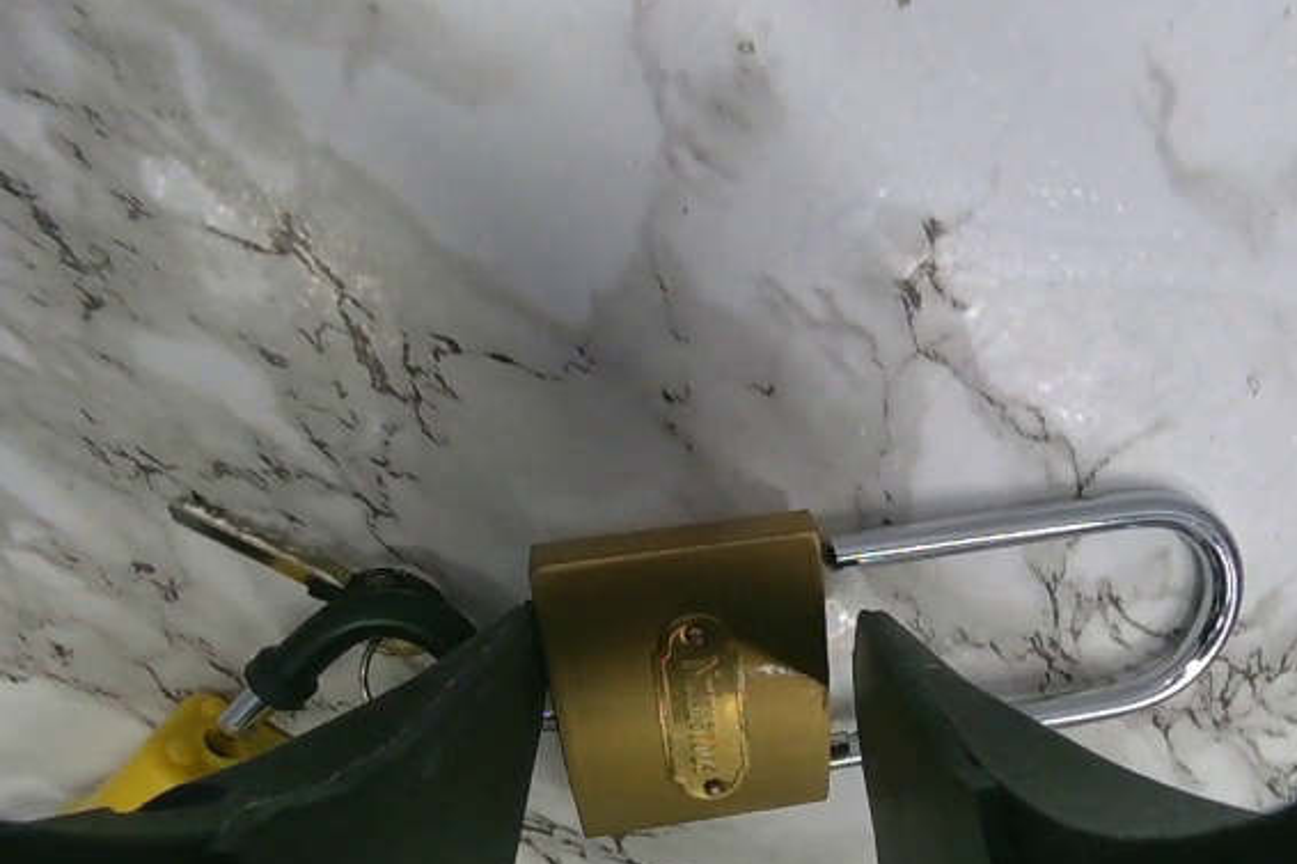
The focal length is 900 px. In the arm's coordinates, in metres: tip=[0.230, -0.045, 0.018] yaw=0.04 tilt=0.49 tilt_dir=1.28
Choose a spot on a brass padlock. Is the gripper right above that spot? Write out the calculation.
Brass padlock: at (679, 633)
Where the gripper would land: (701, 632)
Gap right in the image ~ -0.004 m
Gap up in the image ~ 0.005 m
Image right, in the arm's axes = (cos(yaw), sin(yaw)) = (cos(0.04), sin(0.04)) = (0.999, 0.040)
Image up, in the arm's axes = (-sin(yaw), cos(yaw)) = (-0.040, 0.999)
Move = gap right * image right + gap up * image up = -0.004 * (0.999, 0.040) + 0.005 * (-0.040, 0.999) = (-0.004, 0.005) m
Goal = tip + move = (0.230, -0.045) + (-0.004, 0.005) = (0.226, -0.040) m
Distance to move = sqrt((-0.004)**2 + 0.005**2) = 0.006 m
Lined up (within 0.02 m)? 0.006 < 0.02, so yes
